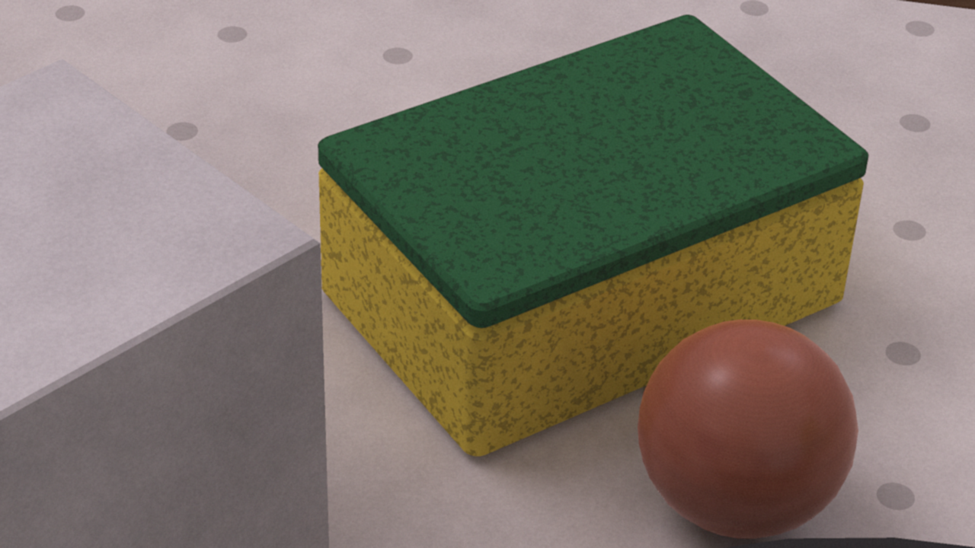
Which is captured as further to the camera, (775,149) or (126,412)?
(775,149)

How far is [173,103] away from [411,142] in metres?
0.097

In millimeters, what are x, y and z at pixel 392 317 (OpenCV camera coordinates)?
(-19, 9, 408)

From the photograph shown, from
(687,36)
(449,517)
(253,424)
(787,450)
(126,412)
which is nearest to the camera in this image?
(126,412)

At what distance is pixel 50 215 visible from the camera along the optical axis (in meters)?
0.329

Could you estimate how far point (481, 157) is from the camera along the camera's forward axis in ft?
1.343

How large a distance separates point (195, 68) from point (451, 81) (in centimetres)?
6.1

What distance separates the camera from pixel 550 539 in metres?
0.386

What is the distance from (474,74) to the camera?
50.1 cm

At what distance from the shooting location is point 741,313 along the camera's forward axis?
420 millimetres

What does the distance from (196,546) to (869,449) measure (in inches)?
5.44

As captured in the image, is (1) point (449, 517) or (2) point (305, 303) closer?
(2) point (305, 303)

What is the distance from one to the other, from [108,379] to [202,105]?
19.0 centimetres

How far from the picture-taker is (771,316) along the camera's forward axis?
42.6cm

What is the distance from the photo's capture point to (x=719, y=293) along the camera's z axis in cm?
41.2

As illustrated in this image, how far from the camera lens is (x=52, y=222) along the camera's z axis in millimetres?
327

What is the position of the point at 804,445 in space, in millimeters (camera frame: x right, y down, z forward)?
(55, 30, 363)
